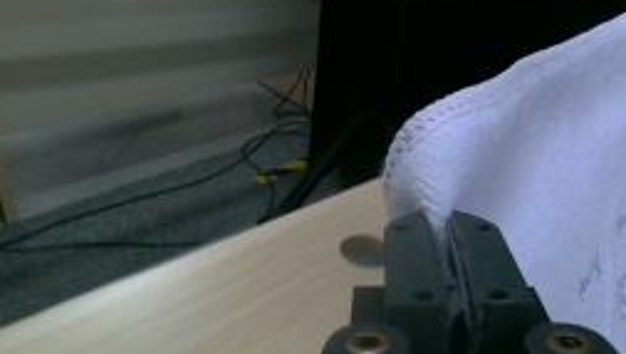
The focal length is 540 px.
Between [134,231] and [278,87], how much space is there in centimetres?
102.7

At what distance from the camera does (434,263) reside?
0.09 metres

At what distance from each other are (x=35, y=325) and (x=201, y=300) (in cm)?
11.2

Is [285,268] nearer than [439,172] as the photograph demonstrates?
No

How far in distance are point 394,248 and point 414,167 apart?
30 mm

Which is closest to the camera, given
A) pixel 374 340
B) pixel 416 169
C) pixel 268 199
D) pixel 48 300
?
pixel 374 340

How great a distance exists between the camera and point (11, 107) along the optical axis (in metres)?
1.37

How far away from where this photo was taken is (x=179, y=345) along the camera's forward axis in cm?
39.4

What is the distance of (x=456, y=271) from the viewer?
90mm

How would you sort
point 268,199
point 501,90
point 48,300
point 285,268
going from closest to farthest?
point 501,90 → point 285,268 → point 48,300 → point 268,199

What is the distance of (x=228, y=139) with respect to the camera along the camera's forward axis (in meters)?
2.00

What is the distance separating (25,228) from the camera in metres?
1.47

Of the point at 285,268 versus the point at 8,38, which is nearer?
the point at 285,268

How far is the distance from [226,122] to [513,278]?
2042mm

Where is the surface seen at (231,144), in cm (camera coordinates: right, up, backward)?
(-28.0, 11.0, -197.5)

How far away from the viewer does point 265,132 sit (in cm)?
208.4

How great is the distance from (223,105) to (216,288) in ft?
5.87

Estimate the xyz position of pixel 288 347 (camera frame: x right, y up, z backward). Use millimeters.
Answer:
(-18, -128, -399)

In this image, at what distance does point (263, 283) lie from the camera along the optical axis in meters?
0.46

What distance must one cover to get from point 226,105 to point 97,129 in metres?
0.48

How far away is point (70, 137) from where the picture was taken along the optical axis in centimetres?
185.0

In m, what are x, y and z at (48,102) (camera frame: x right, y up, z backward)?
(-0.637, 0.176, -1.426)

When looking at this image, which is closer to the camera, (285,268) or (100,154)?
(285,268)
